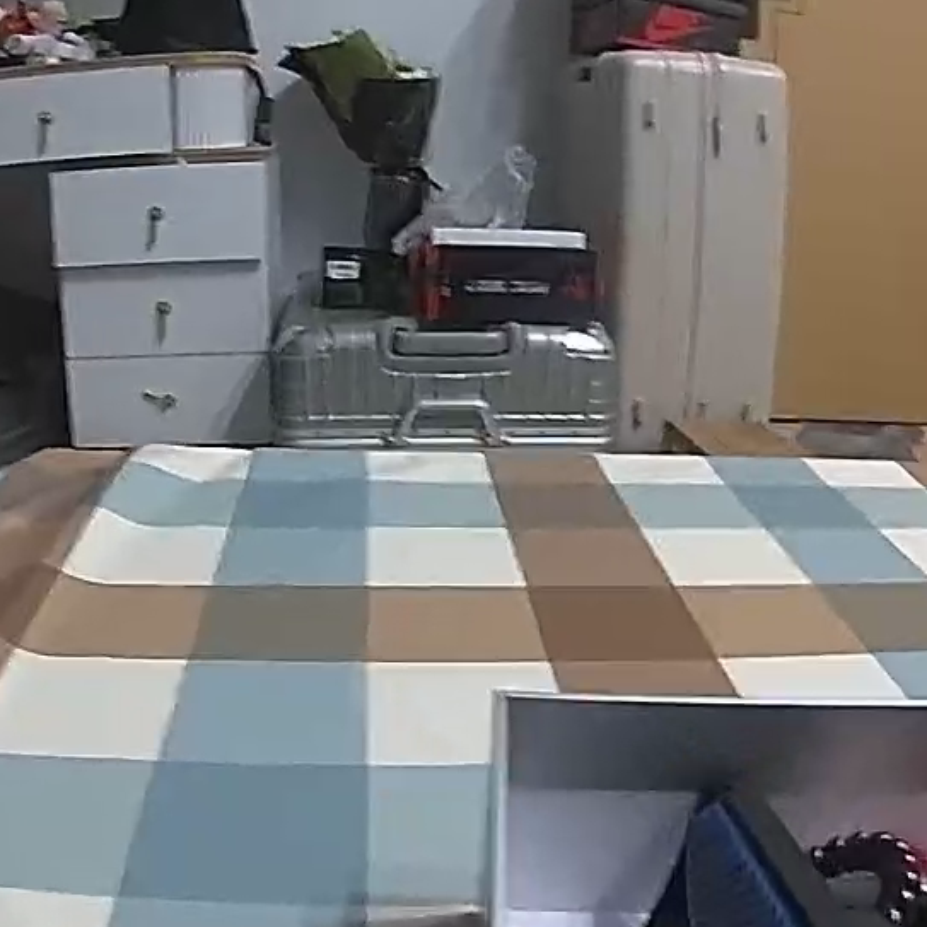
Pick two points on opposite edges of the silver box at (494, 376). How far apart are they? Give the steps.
Physical size ≈ 47.3 cm
Endpoints: (272, 374), (616, 378)
Size in pixels = √((616 − 272)² + (378 − 374)²) = 344 px
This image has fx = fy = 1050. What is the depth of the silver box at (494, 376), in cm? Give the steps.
Distance from the camera = focal length × physical size / size in pixels = 1050 × 47.3 / 344 = 144.4 cm
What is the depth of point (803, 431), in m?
2.106
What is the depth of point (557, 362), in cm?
138.7
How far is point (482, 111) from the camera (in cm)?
191.9
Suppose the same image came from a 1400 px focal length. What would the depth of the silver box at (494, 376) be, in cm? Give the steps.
Distance from the camera = focal length × physical size / size in pixels = 1400 × 47.3 / 344 = 192.5 cm
